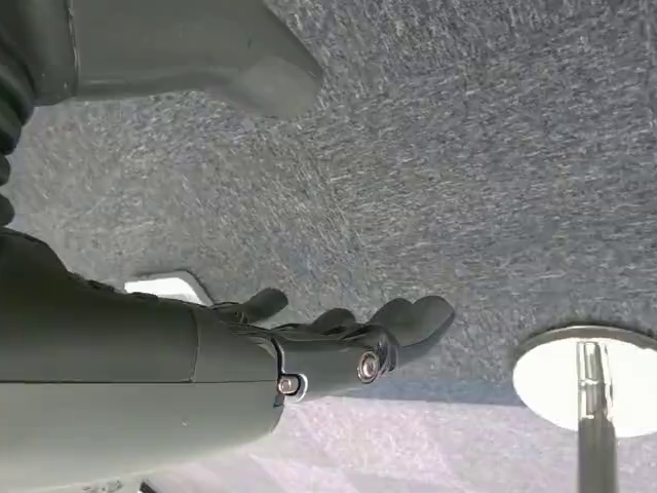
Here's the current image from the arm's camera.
Input: Depth comparison between pixel column 185, row 152 and pixel column 376, row 145: which is farther? Answer in a sentence.
Output: In this photo, of pixel column 185, row 152 and pixel column 376, row 145, the more distant one is pixel column 185, row 152.
Input: Which one's nearer, pixel column 654, row 453 or pixel column 325, row 48? Answer in a sentence.
Output: Of pixel column 325, row 48 and pixel column 654, row 453, the one nearer the lens is pixel column 325, row 48.
Input: What's the front-to-back distance from pixel column 382, row 272 to pixel column 432, row 423, relative to the camera? No need to be exact. Answer in a sentence.
Output: From the camera, pixel column 432, row 423 is more distant than pixel column 382, row 272 by 32 cm.
Input: Work out how far pixel column 647, row 447 is from the camera's viewpoint. No need to be exact. Answer in a sentence.
Output: The camera sees pixel column 647, row 447 at a depth of 101 cm.
